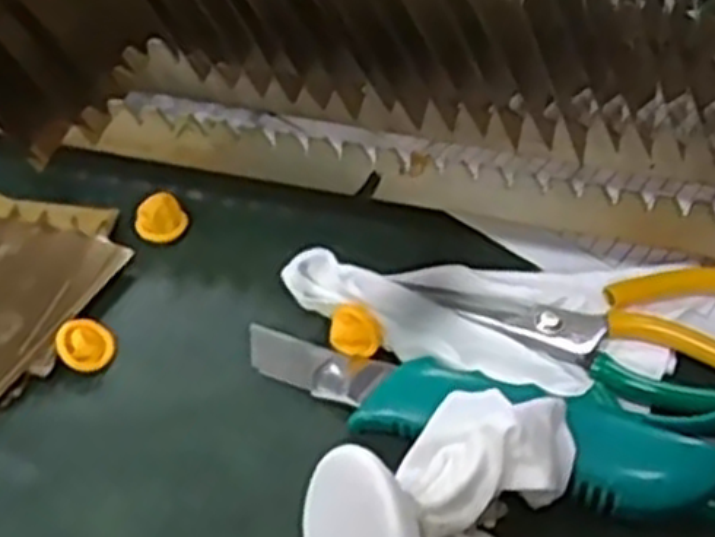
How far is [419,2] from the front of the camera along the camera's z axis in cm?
36.7

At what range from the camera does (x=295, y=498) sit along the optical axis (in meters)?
0.341

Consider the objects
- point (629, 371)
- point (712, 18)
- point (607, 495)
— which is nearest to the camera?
point (607, 495)

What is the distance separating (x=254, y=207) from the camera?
1.449ft

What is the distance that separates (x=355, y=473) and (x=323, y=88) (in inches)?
6.66

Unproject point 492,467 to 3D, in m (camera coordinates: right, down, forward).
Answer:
(0.043, 0.062, 0.319)

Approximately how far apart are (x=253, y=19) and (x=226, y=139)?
0.049 m

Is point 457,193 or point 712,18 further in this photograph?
point 712,18

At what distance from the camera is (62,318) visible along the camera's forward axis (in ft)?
1.269

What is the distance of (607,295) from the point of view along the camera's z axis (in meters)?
0.392

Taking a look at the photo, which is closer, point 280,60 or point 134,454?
point 134,454

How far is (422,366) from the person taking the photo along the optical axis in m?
0.372

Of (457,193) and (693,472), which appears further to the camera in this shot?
(457,193)

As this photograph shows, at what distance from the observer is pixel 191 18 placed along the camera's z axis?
40.4 centimetres

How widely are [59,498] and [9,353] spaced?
6.1 centimetres

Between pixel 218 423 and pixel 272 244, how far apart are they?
95 millimetres

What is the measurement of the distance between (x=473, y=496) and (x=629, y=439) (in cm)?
6.3

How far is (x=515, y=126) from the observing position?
40.1 cm

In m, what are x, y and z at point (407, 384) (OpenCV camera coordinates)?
(0.019, 0.042, 0.372)

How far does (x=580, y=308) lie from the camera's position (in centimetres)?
39.1

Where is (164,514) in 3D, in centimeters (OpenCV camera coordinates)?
(-6.3, 8.0, 34.3)

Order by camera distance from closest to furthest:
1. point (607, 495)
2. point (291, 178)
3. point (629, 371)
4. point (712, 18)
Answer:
point (607, 495)
point (629, 371)
point (291, 178)
point (712, 18)
